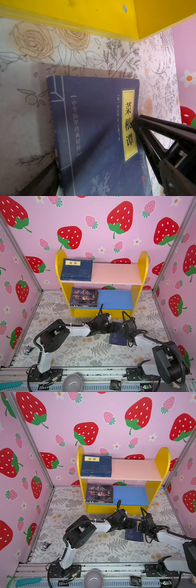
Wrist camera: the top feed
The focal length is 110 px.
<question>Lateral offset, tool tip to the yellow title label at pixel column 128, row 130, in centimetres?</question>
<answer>right 2.7 cm</answer>
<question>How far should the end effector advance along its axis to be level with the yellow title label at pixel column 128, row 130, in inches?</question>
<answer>2.4 in</answer>
